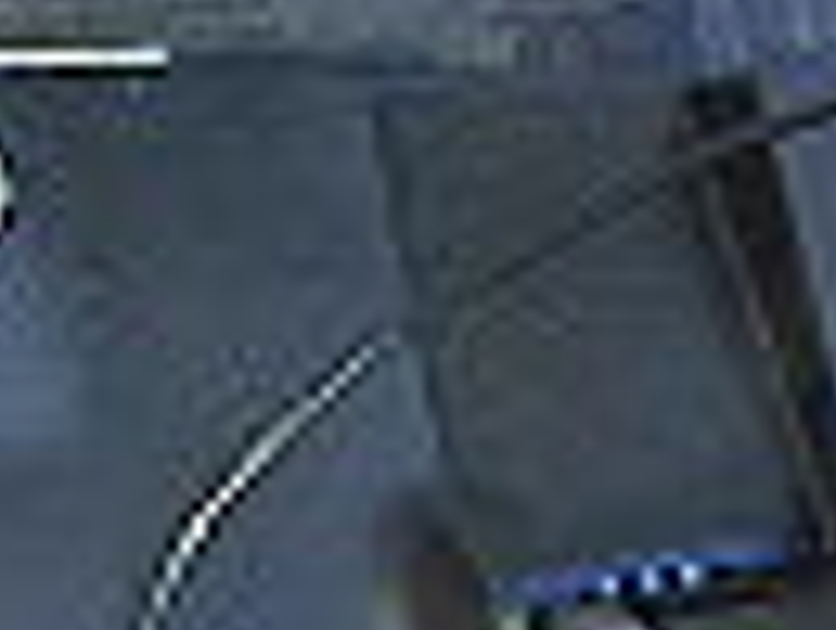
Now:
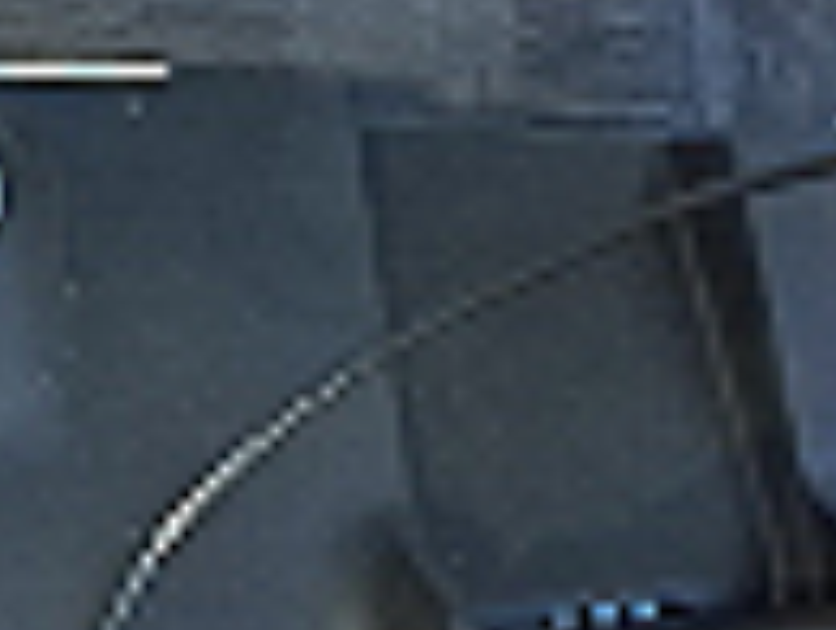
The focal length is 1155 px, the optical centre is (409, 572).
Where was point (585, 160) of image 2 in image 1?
[604, 113]
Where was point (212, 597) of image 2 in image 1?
[249, 586]
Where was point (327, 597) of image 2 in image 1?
[366, 580]
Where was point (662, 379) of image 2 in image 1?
[696, 334]
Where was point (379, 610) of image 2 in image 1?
[419, 590]
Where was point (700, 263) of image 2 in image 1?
[727, 212]
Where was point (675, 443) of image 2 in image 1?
[713, 400]
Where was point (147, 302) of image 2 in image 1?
[165, 289]
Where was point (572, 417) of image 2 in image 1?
[605, 380]
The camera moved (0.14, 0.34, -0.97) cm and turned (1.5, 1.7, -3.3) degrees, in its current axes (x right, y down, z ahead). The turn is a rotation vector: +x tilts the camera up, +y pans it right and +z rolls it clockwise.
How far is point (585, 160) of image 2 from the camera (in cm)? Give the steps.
Match in image 1: (604, 113)
Lens distortion: small
Without the rotation = (604, 113) rotated by (-1.5, -1.7, 3.3) degrees = (592, 161)
Parallax in x = 592 - 585 = 7 px, too small to triangulate
Estimated depth ≈ 57.1 cm
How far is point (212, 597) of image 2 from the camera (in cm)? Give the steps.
Match in image 1: (249, 586)
Lens distortion: small
Without the rotation = (249, 586) rotated by (-1.5, -1.7, 3.3) degrees = (212, 606)
Parallax in y = 606 - 597 = 9 px, too small to triangulate
Estimated depth ≈ 42.5 cm
